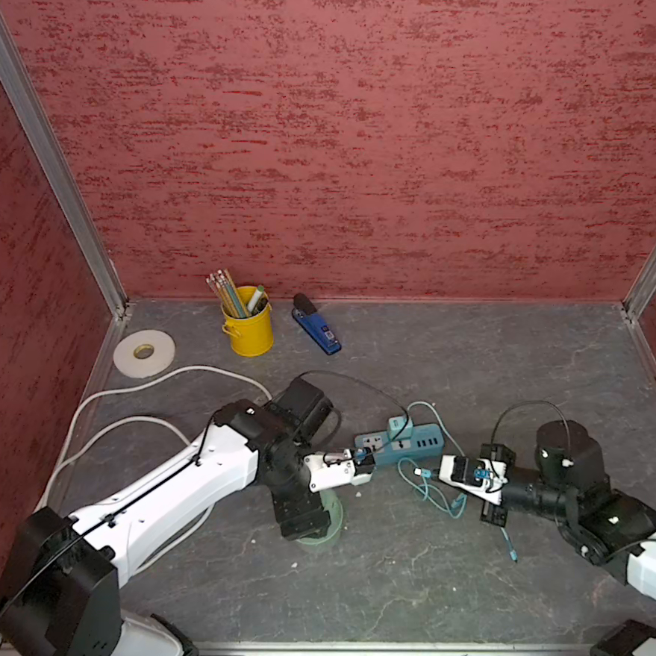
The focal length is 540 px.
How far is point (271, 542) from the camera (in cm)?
89.1
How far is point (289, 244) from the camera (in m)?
1.140
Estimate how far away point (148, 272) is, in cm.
120.2
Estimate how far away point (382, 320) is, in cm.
120.6
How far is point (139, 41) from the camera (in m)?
0.832
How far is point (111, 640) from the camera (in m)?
0.460
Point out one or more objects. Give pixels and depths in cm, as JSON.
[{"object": "teal power strip", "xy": [422, 441], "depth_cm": 97.1}, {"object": "green meat grinder", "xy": [332, 504], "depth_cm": 79.3}, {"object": "teal charging cable", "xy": [453, 506], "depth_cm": 87.7}, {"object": "white power strip cable", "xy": [63, 466], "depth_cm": 99.5}, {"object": "yellow pencil cup", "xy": [251, 334], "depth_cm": 107.7}, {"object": "white tape roll", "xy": [139, 353], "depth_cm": 113.2}]
